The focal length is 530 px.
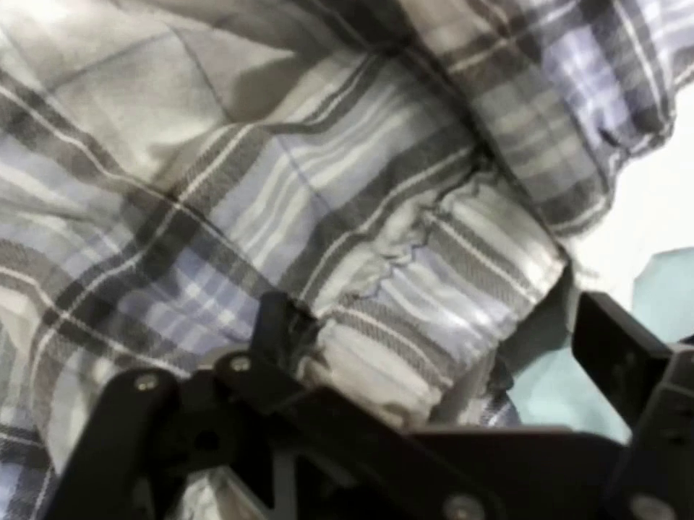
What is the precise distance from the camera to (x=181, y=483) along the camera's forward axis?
0.111m

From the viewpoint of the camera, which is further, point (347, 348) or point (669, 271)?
point (669, 271)

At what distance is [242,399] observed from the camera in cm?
10.3

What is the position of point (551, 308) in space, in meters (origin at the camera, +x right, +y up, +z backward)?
(0.078, -0.018, -0.205)

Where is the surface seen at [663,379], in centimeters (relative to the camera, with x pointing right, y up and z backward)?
(6.3, -2.4, -10.7)

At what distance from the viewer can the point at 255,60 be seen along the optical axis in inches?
6.89

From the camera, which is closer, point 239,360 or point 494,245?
point 239,360

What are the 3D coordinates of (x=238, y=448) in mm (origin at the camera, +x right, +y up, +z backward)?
(-24, -42, -116)

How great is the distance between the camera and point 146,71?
0.174 metres

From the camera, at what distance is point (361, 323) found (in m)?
0.143

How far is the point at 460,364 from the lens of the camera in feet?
0.472

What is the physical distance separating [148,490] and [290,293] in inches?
3.22

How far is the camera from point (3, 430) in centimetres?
20.0

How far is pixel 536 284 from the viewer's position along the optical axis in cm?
14.8

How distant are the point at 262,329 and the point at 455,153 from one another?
75mm

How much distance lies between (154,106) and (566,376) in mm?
184

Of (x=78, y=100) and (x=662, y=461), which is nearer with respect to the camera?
(x=662, y=461)

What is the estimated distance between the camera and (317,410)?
0.092 meters

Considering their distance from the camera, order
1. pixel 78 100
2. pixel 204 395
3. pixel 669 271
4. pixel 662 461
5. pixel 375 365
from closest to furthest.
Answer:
pixel 662 461
pixel 204 395
pixel 375 365
pixel 78 100
pixel 669 271

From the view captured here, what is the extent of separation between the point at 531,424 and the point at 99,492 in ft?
0.575

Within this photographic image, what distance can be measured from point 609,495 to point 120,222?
153 mm

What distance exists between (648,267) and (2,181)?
0.781ft

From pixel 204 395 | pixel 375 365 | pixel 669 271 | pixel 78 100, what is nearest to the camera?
pixel 204 395
